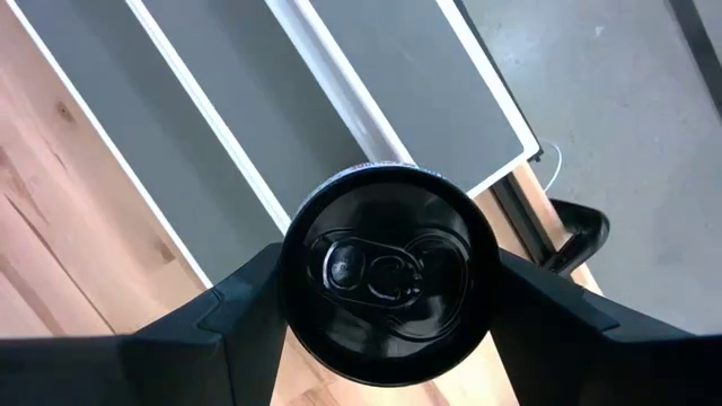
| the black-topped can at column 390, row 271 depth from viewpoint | 4 inches |
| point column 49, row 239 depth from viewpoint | 13 inches |
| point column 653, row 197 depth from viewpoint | 48 inches |
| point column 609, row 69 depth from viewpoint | 47 inches |
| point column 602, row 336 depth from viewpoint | 2 inches |
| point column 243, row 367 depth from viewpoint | 3 inches |
